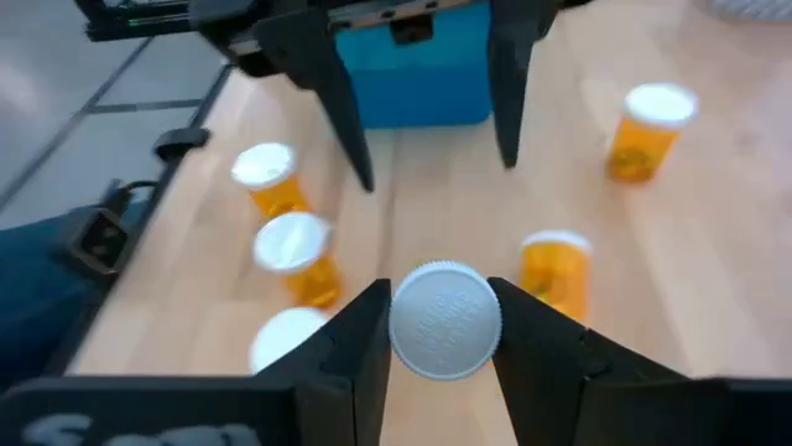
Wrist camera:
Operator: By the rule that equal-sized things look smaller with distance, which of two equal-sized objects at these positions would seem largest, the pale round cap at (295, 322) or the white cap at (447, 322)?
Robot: The white cap.
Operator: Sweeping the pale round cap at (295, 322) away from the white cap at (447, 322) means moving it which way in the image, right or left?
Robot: Left.
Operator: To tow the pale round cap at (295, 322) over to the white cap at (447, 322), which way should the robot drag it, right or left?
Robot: Right.
